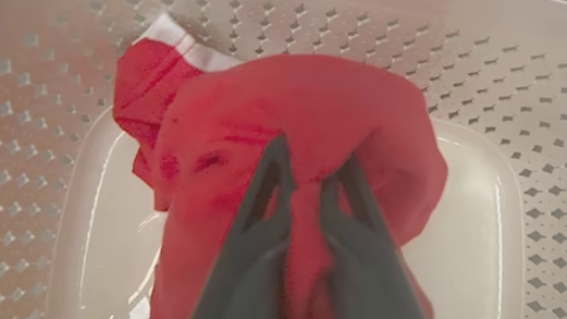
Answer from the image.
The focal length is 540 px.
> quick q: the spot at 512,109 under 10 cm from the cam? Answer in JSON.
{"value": false}
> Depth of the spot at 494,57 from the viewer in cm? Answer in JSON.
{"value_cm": 21.4}
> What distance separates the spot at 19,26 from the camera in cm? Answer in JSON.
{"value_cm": 19.0}
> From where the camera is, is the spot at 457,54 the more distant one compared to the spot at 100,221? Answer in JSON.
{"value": false}
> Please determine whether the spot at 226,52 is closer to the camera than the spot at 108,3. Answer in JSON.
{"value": false}
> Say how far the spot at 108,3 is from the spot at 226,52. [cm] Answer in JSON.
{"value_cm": 5.5}
